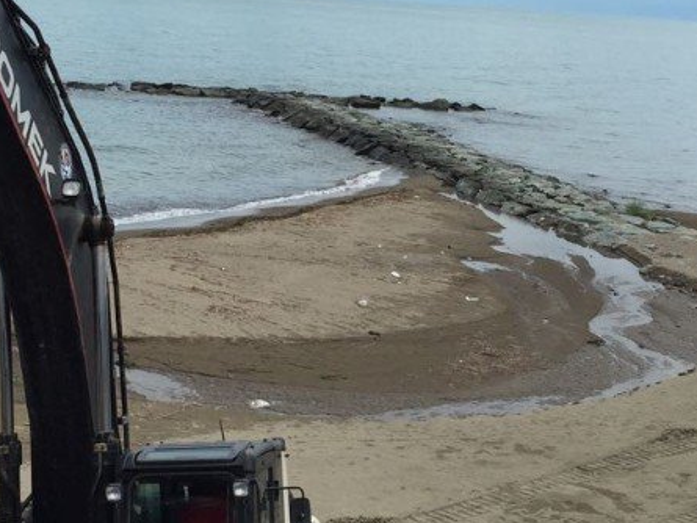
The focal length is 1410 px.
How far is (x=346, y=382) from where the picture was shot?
20422 mm

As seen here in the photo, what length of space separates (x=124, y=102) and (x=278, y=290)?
4168 cm

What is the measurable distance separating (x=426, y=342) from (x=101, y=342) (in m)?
15.9

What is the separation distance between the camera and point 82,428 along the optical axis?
7019 millimetres

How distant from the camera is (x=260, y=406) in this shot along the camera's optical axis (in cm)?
1899

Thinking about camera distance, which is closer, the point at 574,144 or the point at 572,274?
the point at 572,274

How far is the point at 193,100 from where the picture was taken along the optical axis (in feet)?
224

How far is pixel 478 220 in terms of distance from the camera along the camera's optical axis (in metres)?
36.0

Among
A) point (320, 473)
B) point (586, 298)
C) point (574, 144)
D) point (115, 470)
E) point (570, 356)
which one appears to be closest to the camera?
point (115, 470)

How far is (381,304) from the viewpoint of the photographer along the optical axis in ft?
81.1

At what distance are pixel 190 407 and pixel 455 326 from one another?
21.6 feet

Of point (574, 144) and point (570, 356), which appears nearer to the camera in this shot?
point (570, 356)

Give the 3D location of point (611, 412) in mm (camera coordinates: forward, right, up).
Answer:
(19123, 3524, -2026)

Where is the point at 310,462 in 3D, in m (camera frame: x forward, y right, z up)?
(16.22, -0.43, -2.31)

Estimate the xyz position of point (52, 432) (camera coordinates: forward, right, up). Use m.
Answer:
(7.03, -1.48, -0.86)

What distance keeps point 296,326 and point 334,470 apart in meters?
7.06

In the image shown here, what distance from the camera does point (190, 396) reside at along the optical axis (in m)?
19.1

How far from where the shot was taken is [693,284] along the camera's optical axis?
28.7 metres

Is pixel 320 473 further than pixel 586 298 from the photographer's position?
No

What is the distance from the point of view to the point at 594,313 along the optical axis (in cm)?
2613

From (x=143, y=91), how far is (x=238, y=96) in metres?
5.02

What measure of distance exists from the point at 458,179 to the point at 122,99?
2750cm

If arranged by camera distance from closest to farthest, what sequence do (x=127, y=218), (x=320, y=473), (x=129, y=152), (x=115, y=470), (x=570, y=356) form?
(x=115, y=470)
(x=320, y=473)
(x=570, y=356)
(x=127, y=218)
(x=129, y=152)
